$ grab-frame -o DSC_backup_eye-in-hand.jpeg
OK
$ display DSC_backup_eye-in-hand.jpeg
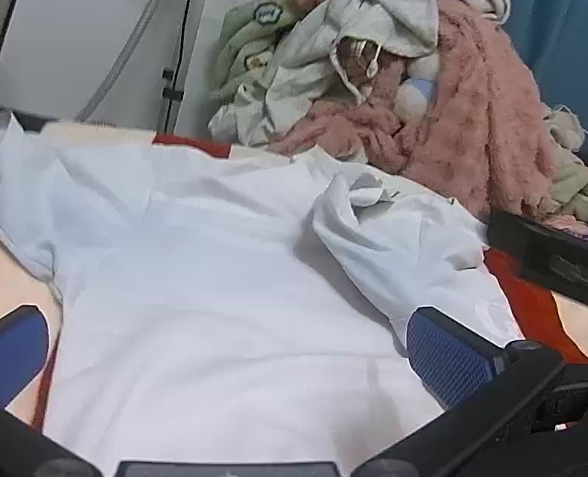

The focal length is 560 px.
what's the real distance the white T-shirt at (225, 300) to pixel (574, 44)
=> 178.4 cm
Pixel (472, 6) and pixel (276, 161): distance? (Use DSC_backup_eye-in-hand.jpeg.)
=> 87.2 cm
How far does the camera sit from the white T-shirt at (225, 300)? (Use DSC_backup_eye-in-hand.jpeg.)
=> 42.1 cm
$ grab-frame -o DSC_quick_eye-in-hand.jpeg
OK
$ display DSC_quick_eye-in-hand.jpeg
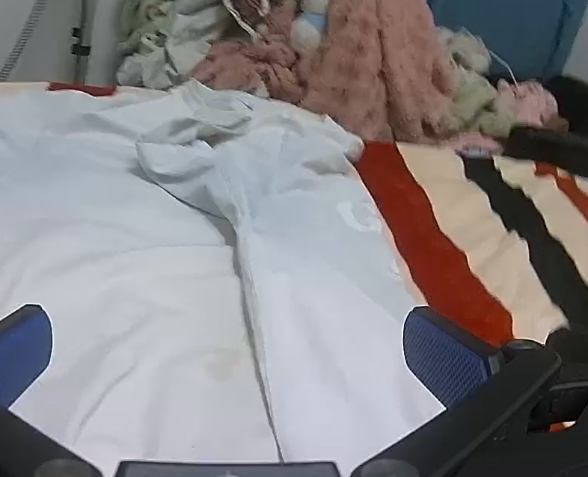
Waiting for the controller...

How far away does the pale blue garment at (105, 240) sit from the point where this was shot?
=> 44.5 cm
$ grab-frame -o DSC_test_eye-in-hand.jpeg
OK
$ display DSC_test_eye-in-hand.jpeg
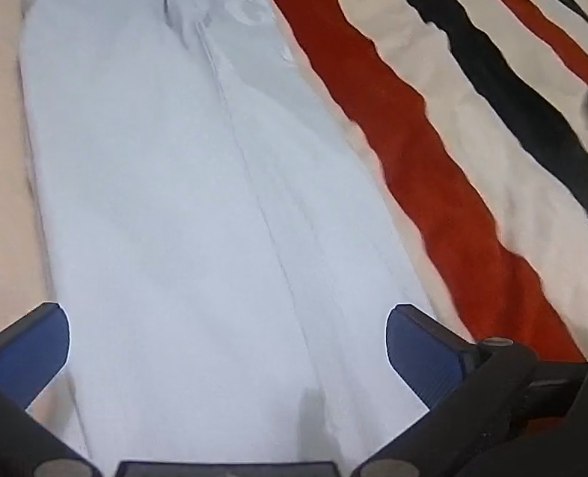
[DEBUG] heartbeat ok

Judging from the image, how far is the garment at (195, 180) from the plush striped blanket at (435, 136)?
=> 24.4 cm
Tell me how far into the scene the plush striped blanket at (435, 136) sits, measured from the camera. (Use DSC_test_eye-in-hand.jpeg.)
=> 49.0 cm
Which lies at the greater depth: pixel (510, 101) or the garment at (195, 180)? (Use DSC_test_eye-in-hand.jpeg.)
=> Pixel (510, 101)
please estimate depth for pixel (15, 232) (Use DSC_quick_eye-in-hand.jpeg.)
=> 41.7 cm
